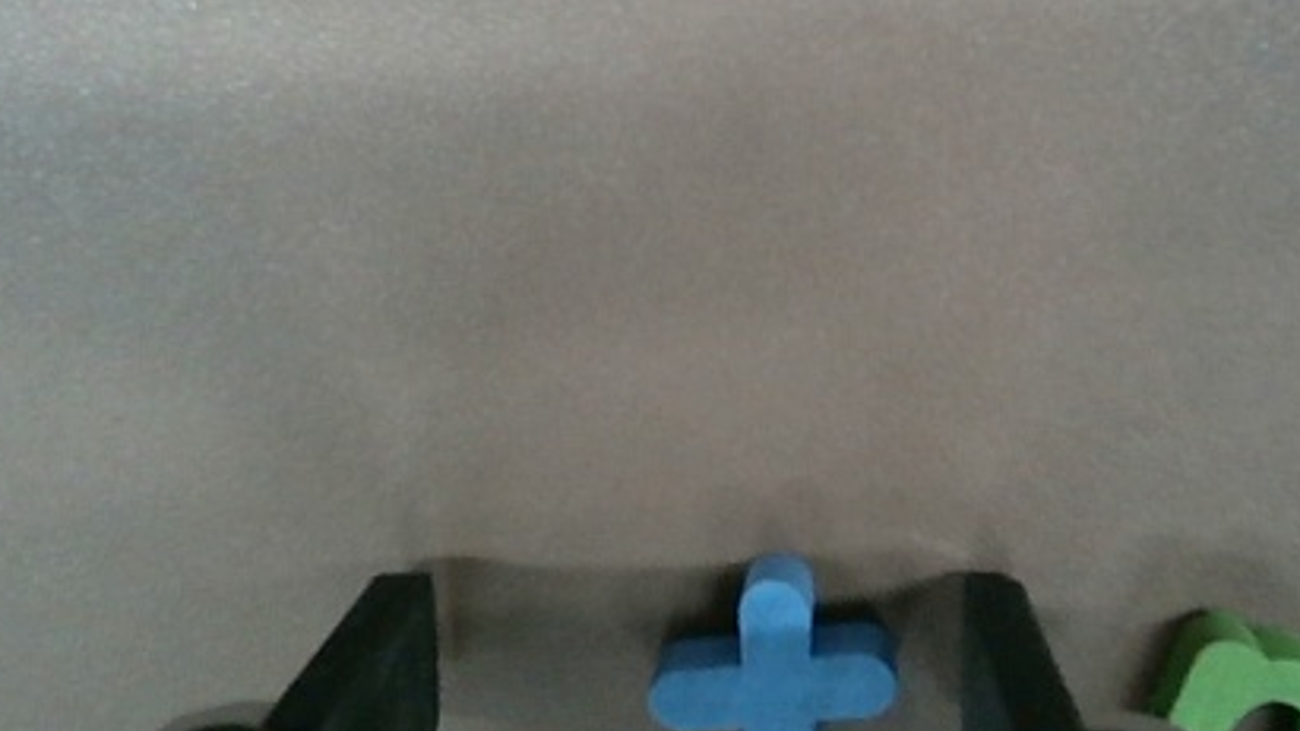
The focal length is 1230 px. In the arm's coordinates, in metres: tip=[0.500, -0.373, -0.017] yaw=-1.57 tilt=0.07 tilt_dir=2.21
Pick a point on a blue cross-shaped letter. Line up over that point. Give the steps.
Blue cross-shaped letter: pixel (770, 681)
Where the gripper would land: (695, 673)
Offset right in the picture: about 0.011 m
Offset up in the picture: about 0.008 m
Picture right, in the arm's axes = (cos(yaw), sin(yaw)) = (cos(-1.57), sin(-1.57)) = (0.001, -1.000)
Picture up, in the arm's axes = (-sin(yaw), cos(yaw)) = (1.000, 0.001)
Move = offset right * picture right + offset up * picture up = 0.011 * (0.001, -1.000) + 0.008 * (1.000, 0.001) = (0.008, -0.011) m
New position = tip + move = (0.500, -0.373) + (0.008, -0.011) = (0.508, -0.384) m
Length of the move = sqrt(0.008^2 + (-0.011)^2) = 0.014 m
Lined up to begin with (within 0.02 m)? 0.014 < 0.02, so yes
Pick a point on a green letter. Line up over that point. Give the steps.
Green letter: pixel (1263, 716)
Where the gripper would land: (695, 673)
Offset right in the picture: about 0.072 m
Offset up in the picture: about 0.001 m
Picture right, in the arm's axes = (cos(yaw), sin(yaw)) = (cos(-1.57), sin(-1.57)) = (0.001, -1.000)
Picture up, in the arm's axes = (-sin(yaw), cos(yaw)) = (1.000, 0.001)
Move = offset right * picture right + offset up * picture up = 0.072 * (0.001, -1.000) + 0.001 * (1.000, 0.001) = (0.001, -0.072) m
New position = tip + move = (0.500, -0.373) + (0.001, -0.072) = (0.501, -0.445) m
Length of the move = sqrt(0.001^2 + (-0.072)^2) = 0.072 m
Lined up to begin with (within 0.02 m)? 0.072 >= 0.02, so no
